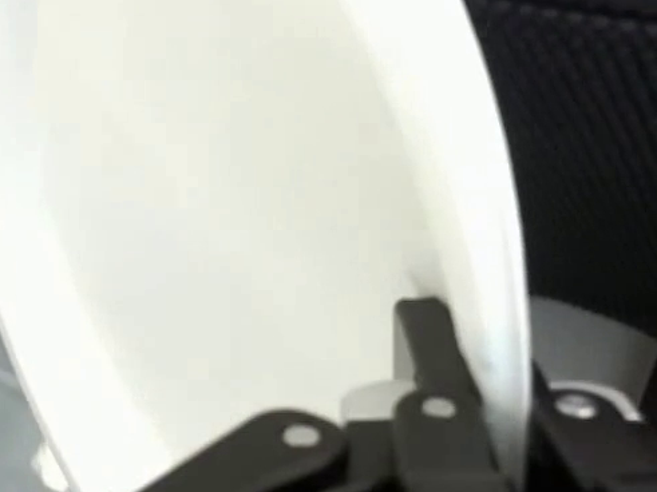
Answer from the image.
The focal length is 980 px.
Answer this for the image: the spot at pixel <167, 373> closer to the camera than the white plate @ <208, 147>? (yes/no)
No
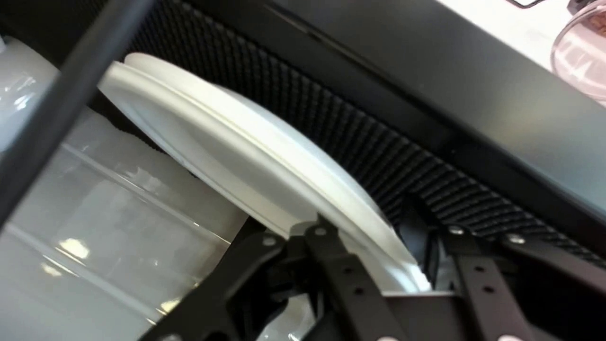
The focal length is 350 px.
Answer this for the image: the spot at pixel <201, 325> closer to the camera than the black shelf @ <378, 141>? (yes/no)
Yes
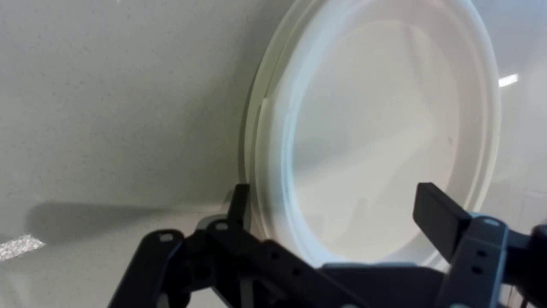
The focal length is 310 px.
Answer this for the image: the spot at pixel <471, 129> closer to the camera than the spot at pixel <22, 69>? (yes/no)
No
